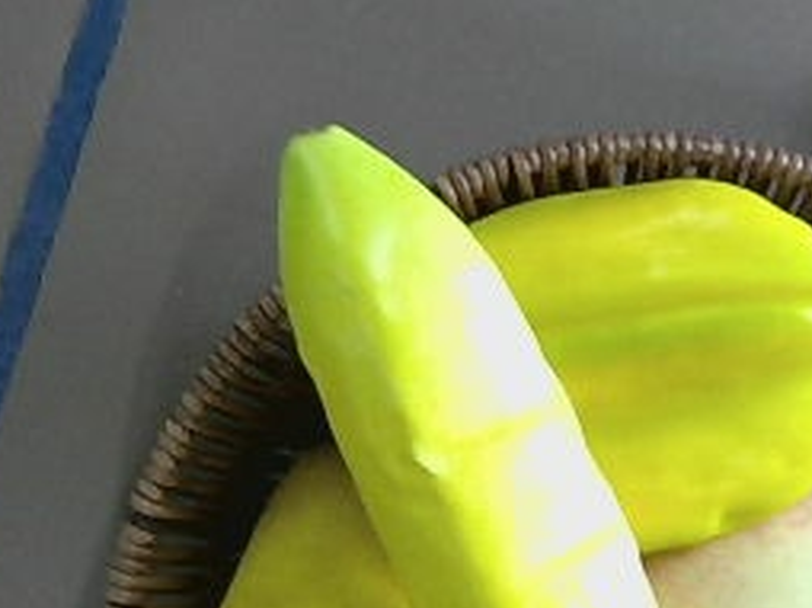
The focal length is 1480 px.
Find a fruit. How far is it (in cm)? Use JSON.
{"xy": [484, 488], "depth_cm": 23.9}
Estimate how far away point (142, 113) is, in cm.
35.6
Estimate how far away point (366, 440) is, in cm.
24.6
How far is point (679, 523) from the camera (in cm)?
27.9
